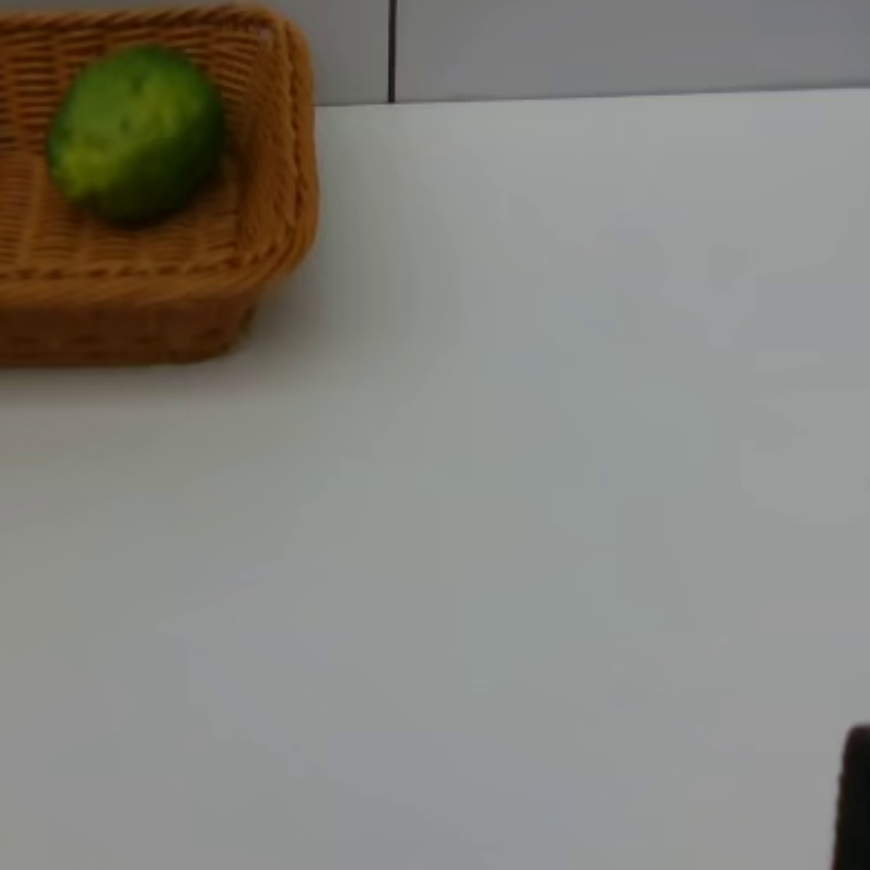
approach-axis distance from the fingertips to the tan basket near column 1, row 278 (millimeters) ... 382
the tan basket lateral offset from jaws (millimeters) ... 122 to the left
